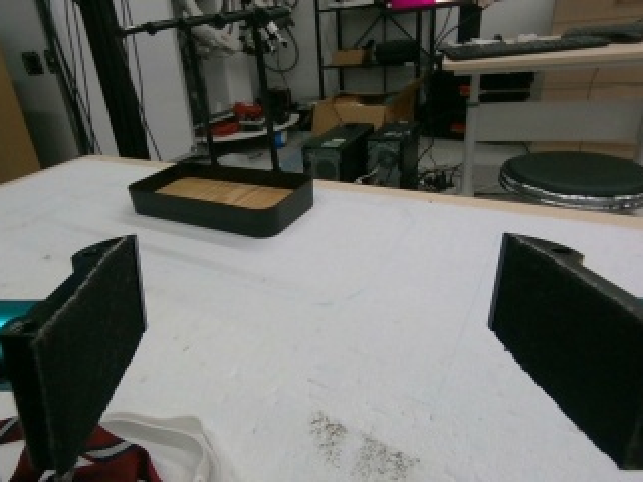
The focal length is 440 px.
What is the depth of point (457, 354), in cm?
24.9
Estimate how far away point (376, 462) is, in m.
0.20
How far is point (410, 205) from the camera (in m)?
0.43
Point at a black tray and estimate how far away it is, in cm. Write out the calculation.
Position in the image: (213, 189)
Edges: (129, 190), (309, 208)
Size in the image = √((309 − 129)² + (208 − 190)²) = 181 px
Physical size ≈ 20.0 cm
Distance from the camera = focal length × physical size ÷ size in the image = 440 × 20.0 ÷ 181 = 48.6 cm
